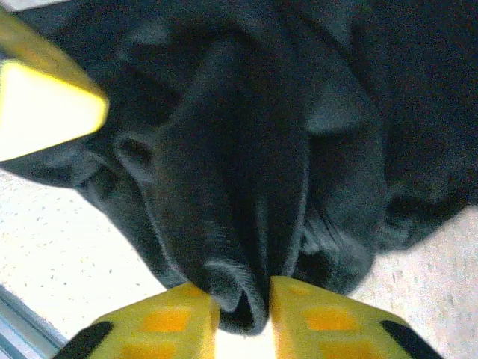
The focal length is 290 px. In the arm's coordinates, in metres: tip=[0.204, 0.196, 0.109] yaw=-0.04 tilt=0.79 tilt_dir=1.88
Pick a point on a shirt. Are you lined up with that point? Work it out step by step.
Shirt: pixel (239, 292)
Spot straight below the gripper: (244, 291)
Error right in the image ~ 0.002 m
Error up in the image ~ 0.001 m
Image right, in the arm's axes = (cos(yaw), sin(yaw)) = (cos(-0.04), sin(-0.04)) = (0.999, -0.040)
Image up, in the arm's axes = (-sin(yaw), cos(yaw)) = (0.040, 0.999)
Move = error right * image right + error up * image up = 0.002 * (0.999, -0.040) + 0.001 * (0.040, 0.999) = (0.002, 0.001) m
Goal = tip + move = (0.204, 0.196) + (0.002, 0.001) = (0.206, 0.197) m
Distance to move = sqrt(0.002**2 + 0.001**2) = 0.002 m
Lined up (within 0.02 m)? 0.002 < 0.02, so yes
